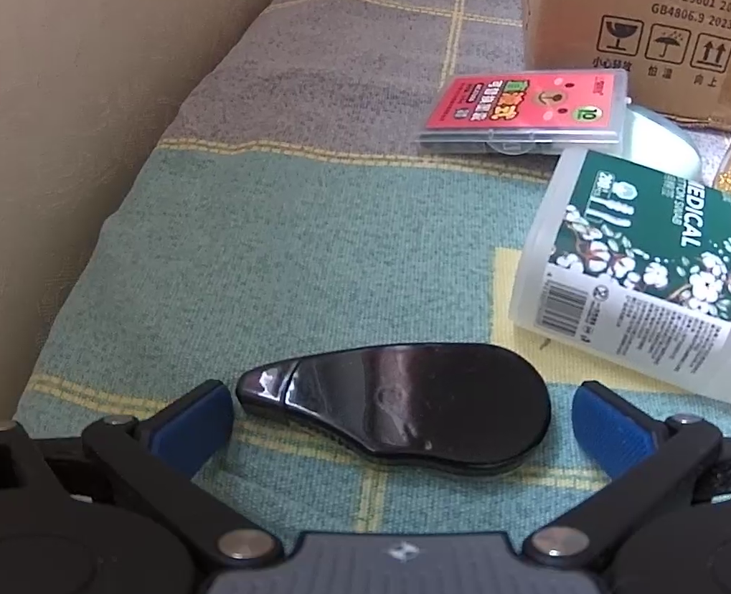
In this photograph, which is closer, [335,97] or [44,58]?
[44,58]

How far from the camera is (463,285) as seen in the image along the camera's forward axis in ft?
0.590

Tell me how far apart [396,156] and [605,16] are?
11.3cm

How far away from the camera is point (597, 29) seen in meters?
0.197

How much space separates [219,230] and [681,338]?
0.536ft

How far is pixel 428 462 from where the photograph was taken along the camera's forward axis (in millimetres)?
133

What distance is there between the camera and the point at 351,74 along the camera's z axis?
0.255m

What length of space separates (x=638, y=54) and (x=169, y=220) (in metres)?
0.218

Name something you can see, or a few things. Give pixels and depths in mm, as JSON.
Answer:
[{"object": "desk", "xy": [295, 237], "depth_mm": 196}, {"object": "black teardrop case", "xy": [402, 409], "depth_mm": 136}]

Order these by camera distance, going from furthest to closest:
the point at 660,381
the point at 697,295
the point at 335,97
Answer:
the point at 335,97, the point at 660,381, the point at 697,295

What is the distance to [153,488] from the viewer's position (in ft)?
0.246

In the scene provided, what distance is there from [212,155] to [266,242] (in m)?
0.062

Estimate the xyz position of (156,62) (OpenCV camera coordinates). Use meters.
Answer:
(-0.118, -0.127, 0.260)

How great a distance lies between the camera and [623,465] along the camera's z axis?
0.106 meters

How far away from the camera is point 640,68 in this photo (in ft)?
0.680

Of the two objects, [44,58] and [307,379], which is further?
[44,58]

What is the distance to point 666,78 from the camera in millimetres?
207

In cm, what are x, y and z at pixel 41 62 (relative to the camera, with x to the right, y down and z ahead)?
(-13.7, -9.4, 17.6)
